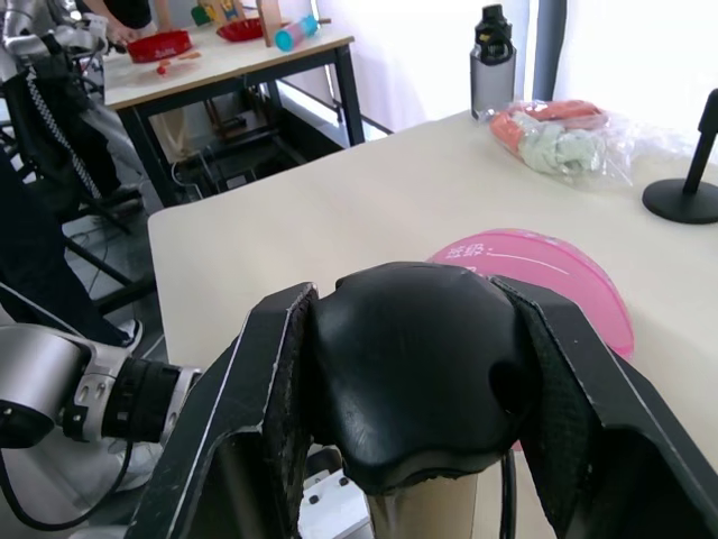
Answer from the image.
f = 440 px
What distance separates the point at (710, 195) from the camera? 56.4 centimetres
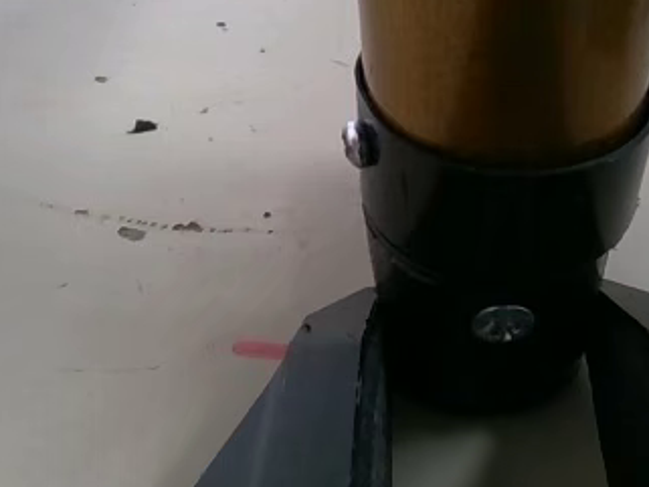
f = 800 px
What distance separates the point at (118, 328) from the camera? 11.0 centimetres
